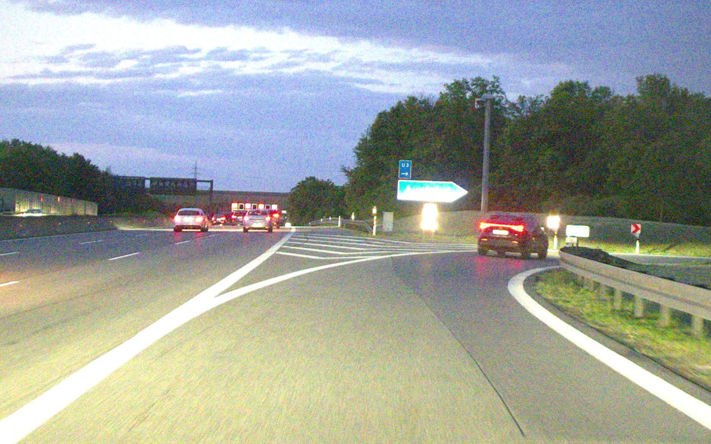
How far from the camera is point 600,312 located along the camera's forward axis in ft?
76.2

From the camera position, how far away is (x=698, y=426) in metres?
10.9

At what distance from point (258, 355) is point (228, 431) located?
4.99 metres

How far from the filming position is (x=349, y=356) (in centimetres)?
1526

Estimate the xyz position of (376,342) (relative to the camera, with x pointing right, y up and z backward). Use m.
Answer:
(0.22, -1.29, -16.67)

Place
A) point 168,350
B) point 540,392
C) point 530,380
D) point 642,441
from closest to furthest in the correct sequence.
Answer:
point 642,441
point 540,392
point 530,380
point 168,350

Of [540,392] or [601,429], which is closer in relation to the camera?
[601,429]

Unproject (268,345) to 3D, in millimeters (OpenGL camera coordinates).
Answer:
(-914, -1285, -16338)

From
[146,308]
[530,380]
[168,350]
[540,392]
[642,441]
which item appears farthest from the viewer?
[146,308]

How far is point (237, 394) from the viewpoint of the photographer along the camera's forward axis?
1213 cm

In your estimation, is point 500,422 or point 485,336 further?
point 485,336

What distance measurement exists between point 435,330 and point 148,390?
6.70 metres

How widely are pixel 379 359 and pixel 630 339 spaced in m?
4.69

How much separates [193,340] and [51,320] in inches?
131

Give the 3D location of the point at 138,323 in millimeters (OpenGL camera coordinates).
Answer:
(-2646, -1231, -19010)

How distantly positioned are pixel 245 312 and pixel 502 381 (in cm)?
816

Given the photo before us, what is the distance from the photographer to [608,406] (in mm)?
11926

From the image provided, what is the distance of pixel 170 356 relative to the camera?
49.0ft

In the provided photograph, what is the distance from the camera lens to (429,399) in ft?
39.2

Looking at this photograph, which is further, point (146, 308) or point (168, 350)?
point (146, 308)

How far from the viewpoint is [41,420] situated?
34.8ft

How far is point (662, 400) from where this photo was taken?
12.3 metres

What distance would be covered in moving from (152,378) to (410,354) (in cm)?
322
